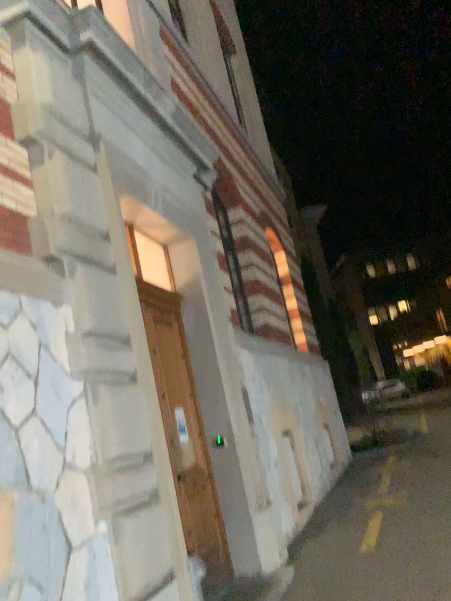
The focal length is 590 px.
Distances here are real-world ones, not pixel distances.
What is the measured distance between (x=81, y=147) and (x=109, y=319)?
1.25 meters

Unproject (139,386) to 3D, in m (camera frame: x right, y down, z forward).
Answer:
(-0.57, 0.57, 3.92)

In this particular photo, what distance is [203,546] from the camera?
14.9 feet

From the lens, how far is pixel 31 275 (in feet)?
10.8

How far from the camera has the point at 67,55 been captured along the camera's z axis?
4.28 metres

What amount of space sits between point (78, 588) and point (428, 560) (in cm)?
313

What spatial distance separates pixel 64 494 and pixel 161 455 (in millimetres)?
1035

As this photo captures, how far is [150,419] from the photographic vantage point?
3.96 metres

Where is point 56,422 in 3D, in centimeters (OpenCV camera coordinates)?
(-90, 65, 314)

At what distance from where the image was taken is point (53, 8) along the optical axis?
4127 mm

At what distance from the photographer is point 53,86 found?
4.11 metres

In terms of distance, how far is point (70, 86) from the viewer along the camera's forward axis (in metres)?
4.25

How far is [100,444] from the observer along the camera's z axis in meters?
3.44

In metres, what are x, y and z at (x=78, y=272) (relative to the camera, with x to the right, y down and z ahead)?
(-0.93, -0.18, 3.75)

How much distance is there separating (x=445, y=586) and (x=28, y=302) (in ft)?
11.7

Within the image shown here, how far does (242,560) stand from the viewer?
16.0 ft

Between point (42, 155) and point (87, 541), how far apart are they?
2.36 m
